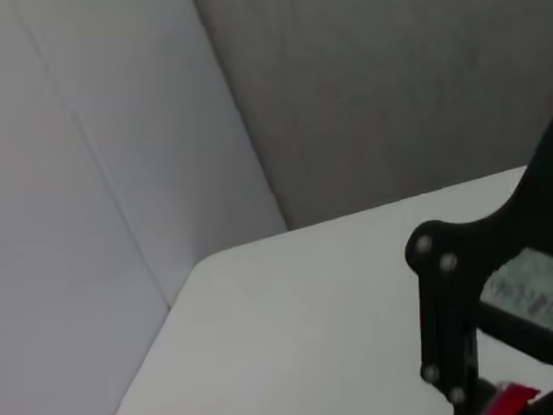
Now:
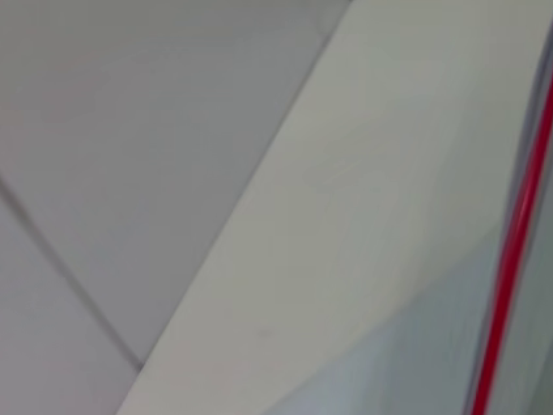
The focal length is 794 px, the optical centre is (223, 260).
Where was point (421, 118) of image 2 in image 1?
[251, 397]
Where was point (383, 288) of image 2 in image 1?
out of view
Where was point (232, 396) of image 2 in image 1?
out of view
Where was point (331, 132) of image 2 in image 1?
[167, 405]
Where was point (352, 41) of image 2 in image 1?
[189, 304]
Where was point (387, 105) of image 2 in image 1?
[220, 379]
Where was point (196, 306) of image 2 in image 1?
out of view
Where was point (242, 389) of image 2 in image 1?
out of view
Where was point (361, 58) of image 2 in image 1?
[197, 324]
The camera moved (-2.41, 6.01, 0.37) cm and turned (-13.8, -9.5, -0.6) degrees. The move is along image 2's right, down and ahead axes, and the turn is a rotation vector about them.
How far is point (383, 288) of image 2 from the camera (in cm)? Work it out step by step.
Same point in image 1: out of view, so can't triangulate
Depth by eye ≈ 45.5 cm
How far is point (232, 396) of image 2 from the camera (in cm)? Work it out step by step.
Same point in image 1: out of view, so can't triangulate
Depth by eye ≈ 47.2 cm
